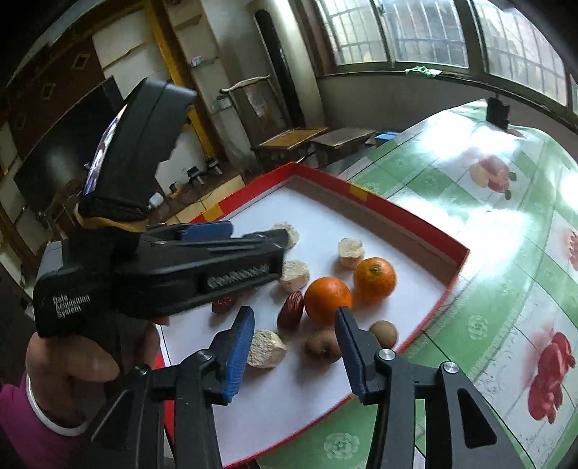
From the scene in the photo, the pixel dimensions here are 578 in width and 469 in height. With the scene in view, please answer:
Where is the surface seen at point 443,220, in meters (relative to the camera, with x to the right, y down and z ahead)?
(0.173, -0.041, 0.208)

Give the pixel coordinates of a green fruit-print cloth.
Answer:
(506, 217)

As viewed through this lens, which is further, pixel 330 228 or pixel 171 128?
pixel 330 228

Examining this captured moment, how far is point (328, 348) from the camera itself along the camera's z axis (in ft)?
0.428

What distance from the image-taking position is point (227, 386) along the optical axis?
65 millimetres

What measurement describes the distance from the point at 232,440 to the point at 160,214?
5.896ft

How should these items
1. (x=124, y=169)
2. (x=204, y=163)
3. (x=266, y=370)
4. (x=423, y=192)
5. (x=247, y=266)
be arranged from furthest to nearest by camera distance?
1. (x=204, y=163)
2. (x=423, y=192)
3. (x=266, y=370)
4. (x=247, y=266)
5. (x=124, y=169)

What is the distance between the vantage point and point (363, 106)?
1.351 metres

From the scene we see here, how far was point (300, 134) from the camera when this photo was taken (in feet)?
4.646

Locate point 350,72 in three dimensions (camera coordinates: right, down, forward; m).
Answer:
(0.451, -1.393, 1.212)

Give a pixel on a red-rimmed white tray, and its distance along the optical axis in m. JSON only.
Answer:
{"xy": [405, 217], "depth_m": 0.191}

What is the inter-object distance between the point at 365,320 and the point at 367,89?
1723 millimetres

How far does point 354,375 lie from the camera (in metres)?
0.074

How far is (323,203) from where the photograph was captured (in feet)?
0.862

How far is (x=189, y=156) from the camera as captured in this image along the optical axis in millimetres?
1629

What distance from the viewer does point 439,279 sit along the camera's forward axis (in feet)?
0.521

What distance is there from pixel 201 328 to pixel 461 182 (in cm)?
35.8

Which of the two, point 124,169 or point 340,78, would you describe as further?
point 340,78

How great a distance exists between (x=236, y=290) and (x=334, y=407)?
0.087m
